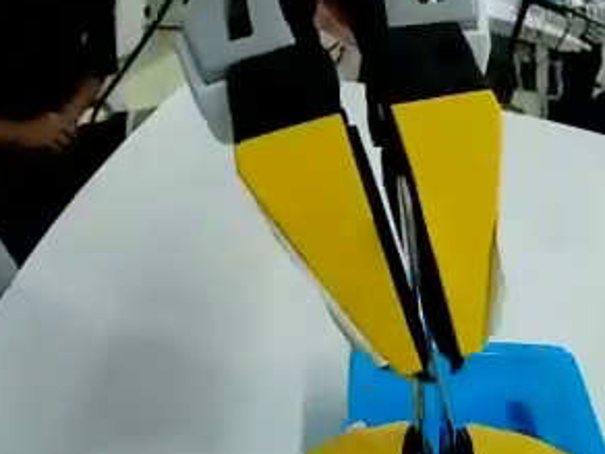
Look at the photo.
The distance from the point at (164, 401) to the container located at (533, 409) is 8.3 inches.
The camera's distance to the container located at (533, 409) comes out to 8.2 inches.
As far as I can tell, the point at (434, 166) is 2.9 inches from the camera.
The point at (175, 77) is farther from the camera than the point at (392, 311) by 103.7 inches.
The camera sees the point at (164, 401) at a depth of 9.0 inches.
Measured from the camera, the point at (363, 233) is 2.9 inches away.
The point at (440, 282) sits 2.8 inches from the camera.
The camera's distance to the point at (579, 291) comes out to 12.1 inches.
